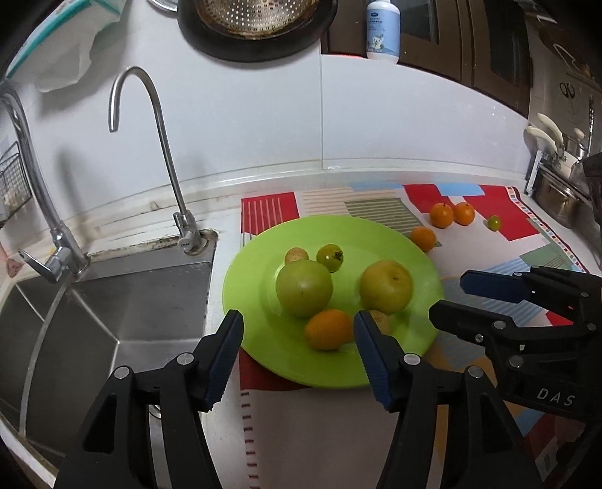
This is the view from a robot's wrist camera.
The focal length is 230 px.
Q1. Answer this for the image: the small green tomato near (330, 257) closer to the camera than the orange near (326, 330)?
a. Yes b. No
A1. b.

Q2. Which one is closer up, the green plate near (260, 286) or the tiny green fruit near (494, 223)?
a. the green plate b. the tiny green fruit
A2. a.

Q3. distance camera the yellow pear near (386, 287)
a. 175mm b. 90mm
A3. a.

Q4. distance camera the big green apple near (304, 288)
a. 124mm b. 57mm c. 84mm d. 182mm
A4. d.

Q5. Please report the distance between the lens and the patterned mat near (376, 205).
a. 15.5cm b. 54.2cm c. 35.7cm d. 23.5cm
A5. c.

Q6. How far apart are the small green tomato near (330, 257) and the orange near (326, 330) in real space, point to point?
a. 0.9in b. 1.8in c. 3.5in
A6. c.

